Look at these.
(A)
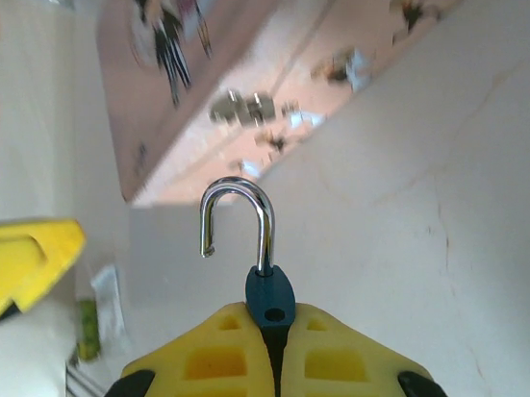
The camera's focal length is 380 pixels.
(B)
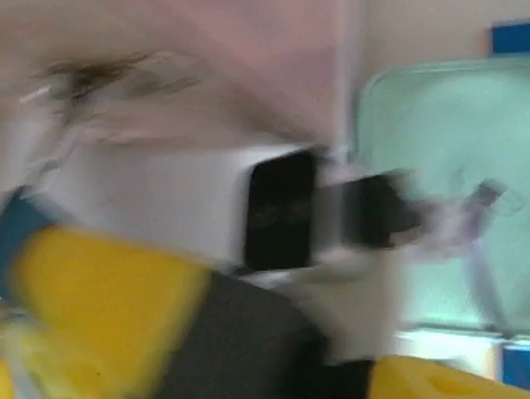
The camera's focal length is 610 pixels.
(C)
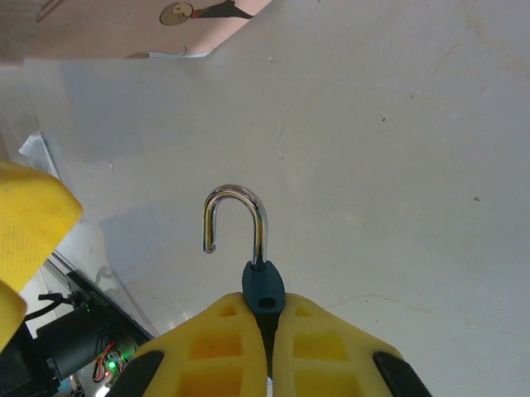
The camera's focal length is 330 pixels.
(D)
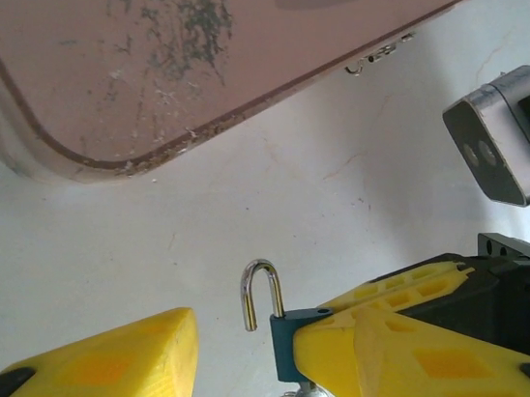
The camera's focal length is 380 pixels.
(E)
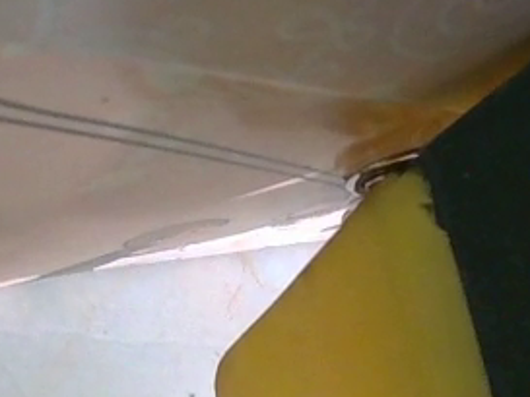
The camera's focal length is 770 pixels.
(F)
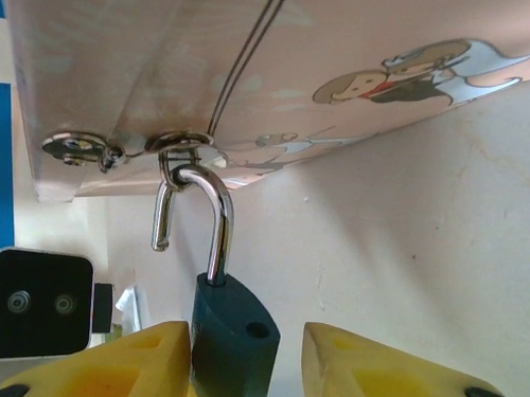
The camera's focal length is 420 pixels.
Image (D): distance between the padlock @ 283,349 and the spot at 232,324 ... 1.9 in
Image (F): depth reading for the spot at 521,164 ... 3.2 in
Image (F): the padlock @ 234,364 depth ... 3.3 in
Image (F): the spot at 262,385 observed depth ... 3.4 in
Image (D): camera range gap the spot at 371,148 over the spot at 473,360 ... 7.0 in
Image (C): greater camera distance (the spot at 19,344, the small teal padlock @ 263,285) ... The spot at 19,344
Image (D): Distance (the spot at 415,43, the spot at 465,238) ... 6.5 in
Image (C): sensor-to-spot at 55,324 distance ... 13.9 in
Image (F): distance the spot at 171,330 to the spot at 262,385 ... 0.9 in
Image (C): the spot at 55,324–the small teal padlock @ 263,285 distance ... 14.4 in
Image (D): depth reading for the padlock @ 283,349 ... 5.6 in
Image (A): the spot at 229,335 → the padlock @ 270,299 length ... 0.6 in
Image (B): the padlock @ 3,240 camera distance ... 5.0 in
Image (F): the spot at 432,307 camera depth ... 4.0 in
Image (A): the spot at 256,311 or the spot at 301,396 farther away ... The spot at 256,311
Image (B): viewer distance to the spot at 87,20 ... 4.1 in
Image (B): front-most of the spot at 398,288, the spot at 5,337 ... The spot at 5,337
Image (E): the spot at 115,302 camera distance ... 4.8 in
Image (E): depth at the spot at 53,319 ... 4.5 in
